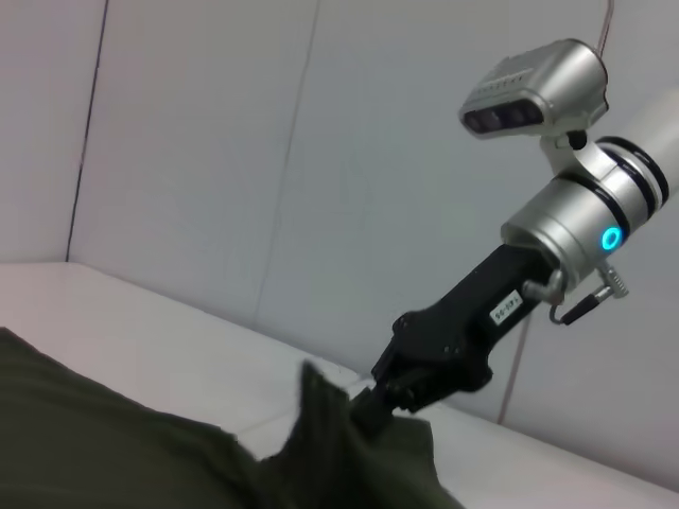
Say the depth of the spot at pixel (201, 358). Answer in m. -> 0.779 meters
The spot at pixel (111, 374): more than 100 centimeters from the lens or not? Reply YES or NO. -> NO
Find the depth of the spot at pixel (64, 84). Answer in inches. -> 40.0 inches
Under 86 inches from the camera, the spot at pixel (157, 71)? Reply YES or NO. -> YES
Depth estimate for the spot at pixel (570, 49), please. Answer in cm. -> 42.5 centimeters
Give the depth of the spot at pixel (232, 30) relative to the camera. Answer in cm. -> 95.5 centimeters
